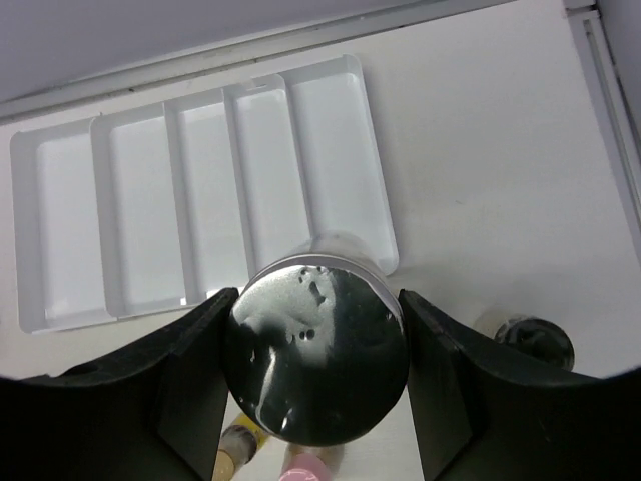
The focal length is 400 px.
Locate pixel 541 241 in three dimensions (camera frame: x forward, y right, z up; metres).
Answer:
(0.455, 0.261, -0.002)

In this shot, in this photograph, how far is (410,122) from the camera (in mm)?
493

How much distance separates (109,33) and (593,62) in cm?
60.8

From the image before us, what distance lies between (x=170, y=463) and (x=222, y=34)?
1.852 feet

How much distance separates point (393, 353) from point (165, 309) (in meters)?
0.43

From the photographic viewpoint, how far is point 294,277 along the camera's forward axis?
11.1 centimetres

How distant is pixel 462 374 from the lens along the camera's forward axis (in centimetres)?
7.7

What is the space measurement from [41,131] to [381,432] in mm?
587

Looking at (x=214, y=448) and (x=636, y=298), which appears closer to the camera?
(x=214, y=448)

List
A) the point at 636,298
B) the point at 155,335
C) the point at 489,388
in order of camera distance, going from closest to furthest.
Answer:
1. the point at 489,388
2. the point at 155,335
3. the point at 636,298

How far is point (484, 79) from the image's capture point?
48.8cm

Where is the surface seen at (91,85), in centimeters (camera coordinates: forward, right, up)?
(57.0, -32.9, 22.4)

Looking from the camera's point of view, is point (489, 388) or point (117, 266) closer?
point (489, 388)

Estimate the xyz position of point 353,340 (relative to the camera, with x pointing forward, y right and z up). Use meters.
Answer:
(0.108, 0.010, -0.028)

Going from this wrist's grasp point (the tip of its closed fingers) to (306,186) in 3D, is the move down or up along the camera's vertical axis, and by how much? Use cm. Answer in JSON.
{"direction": "up", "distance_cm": 8.6}

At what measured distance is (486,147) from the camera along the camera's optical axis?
47.7 cm

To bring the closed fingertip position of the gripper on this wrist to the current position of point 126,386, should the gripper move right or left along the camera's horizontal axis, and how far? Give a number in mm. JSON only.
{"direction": "left", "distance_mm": 32}

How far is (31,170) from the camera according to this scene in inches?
21.31

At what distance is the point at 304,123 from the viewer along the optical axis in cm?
50.8

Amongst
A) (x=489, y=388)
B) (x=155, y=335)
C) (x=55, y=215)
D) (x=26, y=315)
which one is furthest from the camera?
(x=55, y=215)

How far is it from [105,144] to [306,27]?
0.32 metres

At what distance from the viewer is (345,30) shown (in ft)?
1.76

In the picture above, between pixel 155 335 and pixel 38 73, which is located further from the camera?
pixel 38 73

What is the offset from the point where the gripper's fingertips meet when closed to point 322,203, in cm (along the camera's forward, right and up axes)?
(34.4, 0.6, 6.4)

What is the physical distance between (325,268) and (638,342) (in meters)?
0.49

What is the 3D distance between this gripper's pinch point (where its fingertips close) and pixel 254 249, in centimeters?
35.4

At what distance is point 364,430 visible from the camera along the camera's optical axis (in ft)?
0.35
